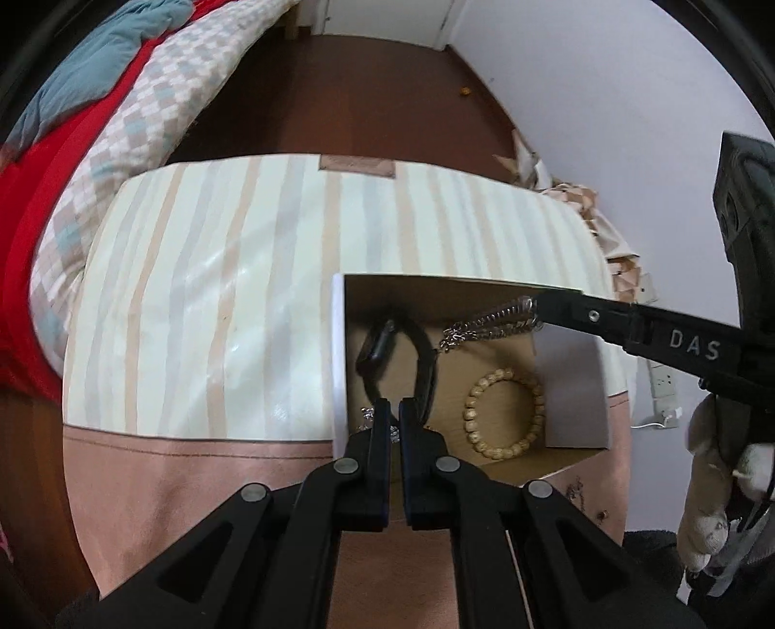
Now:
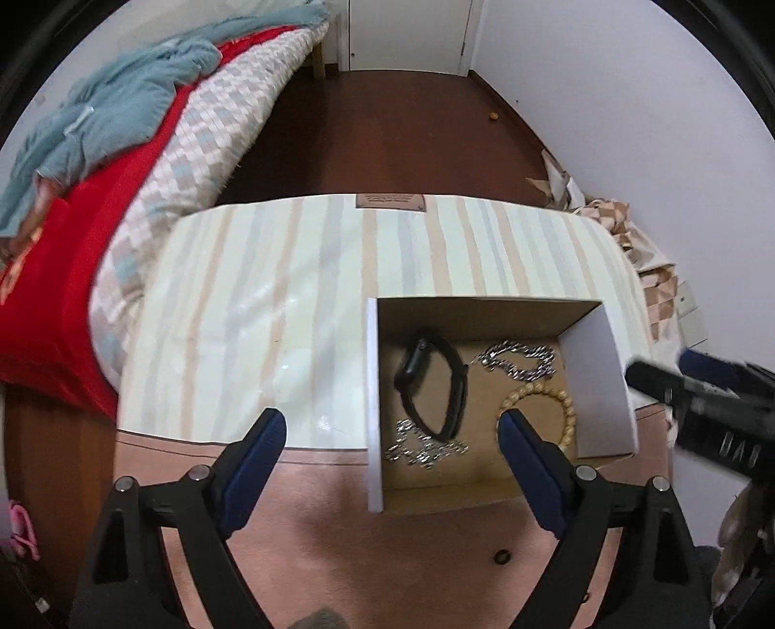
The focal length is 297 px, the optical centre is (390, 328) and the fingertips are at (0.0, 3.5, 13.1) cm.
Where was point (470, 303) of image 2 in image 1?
[441, 284]
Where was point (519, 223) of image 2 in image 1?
[493, 200]
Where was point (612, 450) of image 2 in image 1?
[582, 442]
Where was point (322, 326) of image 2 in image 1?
[276, 301]
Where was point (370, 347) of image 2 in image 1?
[336, 327]
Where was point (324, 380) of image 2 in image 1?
[279, 363]
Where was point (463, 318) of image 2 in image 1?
[433, 298]
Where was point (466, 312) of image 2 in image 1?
[436, 292]
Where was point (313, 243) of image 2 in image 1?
[269, 207]
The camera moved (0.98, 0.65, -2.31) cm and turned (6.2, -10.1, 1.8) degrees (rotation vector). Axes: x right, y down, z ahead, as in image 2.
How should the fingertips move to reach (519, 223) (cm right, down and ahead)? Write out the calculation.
In image 1: (493, 200)
Lens distortion: too large to triangulate
Depth by eye ≈ 29.5 cm
Right of the camera ≈ 14.5 cm
Down from the camera ≈ -11.8 cm
From the fingertips = (right, down, depth) - fingertips = (14.5, -11.8, 29.5) - (0.0, 3.5, 13.1) = (14.5, -15.3, 16.4) cm
Is that point where the fingertips would close? no
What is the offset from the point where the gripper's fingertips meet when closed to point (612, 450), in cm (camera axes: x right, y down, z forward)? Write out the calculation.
In image 1: (582, 442)
Lens distortion: too large to triangulate
Depth by eye ≈ 15.7 cm
Right of the camera ≈ 16.1 cm
Down from the camera ≈ 8.8 cm
From the fingertips = (right, down, depth) - fingertips = (16.1, 8.8, 15.7) - (0.0, 3.5, 13.1) = (16.1, 5.3, 2.6) cm
Is that point where the fingertips would close? no
